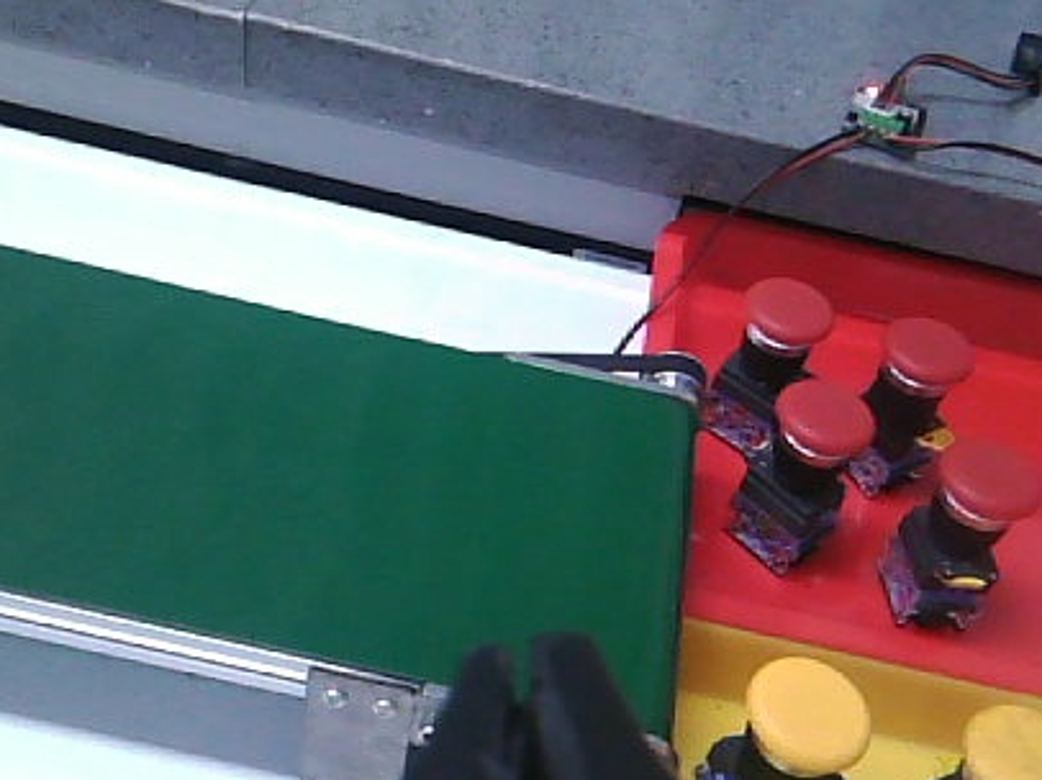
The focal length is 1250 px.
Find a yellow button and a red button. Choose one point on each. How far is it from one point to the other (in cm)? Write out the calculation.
Yellow button: pixel (807, 709), depth ≈ 38.2 cm
Red button: pixel (789, 311), depth ≈ 51.6 cm
Gap in the image plane ≈ 13.2 cm
Depth gap = 51.6 - 38.2 = 13.4 cm
Distance = sqrt(gap in the image plane^2 + depth gap^2) = sqrt(13.2^2 + 13.4^2) = 18.8 cm
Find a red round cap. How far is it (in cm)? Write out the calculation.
Pixel: (827, 424)
Opposite edges: (779, 400), (866, 444)
Size in pixels = sqrt((866 - 779)^2 + (444 - 400)^2) = 97 px
Actual size ≈ 3.6 cm
Depth = focal length * actual size / size in pixels = 1250 * 3.6 / 97 = 46.4 cm
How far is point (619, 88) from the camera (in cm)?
58.5
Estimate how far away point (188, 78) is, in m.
0.623
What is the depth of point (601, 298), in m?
0.624
